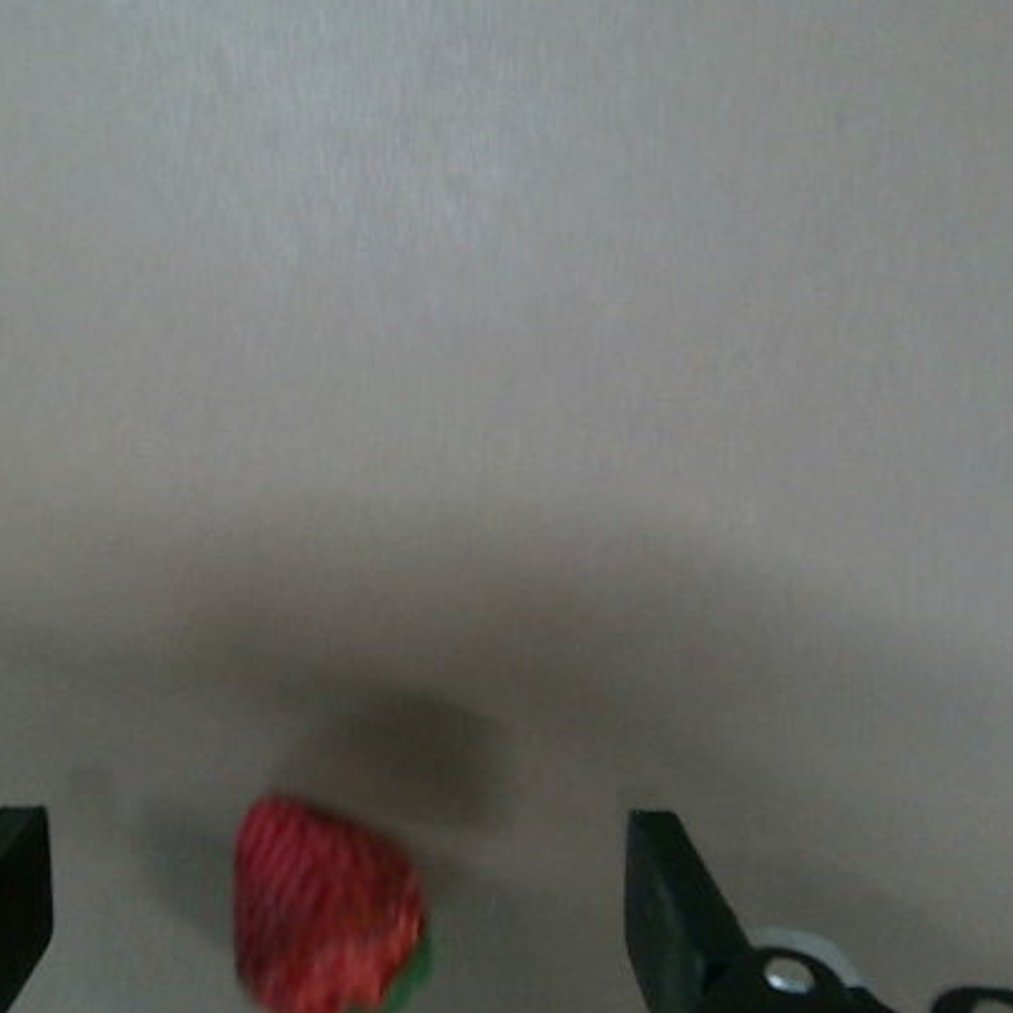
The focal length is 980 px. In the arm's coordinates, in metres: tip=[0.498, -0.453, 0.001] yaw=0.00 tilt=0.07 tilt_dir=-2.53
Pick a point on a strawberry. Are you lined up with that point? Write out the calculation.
Strawberry: at (325, 891)
Spot straight below the gripper: (342, 828)
Gap right in the picture ~ -0.003 m
Gap up in the picture ~ -0.008 m
Picture right, in the arm's axes = (cos(yaw), sin(yaw)) = (cos(0.00), sin(0.00)) = (1.000, 0.000)
Picture up, in the arm's axes = (-sin(yaw), cos(yaw)) = (0.000, 1.000)
Move = gap right * picture right + gap up * picture up = -0.003 * (1.000, 0.000) + (-0.008) * (0.000, 1.000) = (-0.003, -0.008) m
New position = tip + move = (0.498, -0.453) + (-0.003, -0.008) = (0.495, -0.461) m
Length of the move = sqrt((-0.003)**2 + (-0.008)**2) = 0.009 m
Lined up (within 0.02 m)? 0.009 < 0.02, so yes
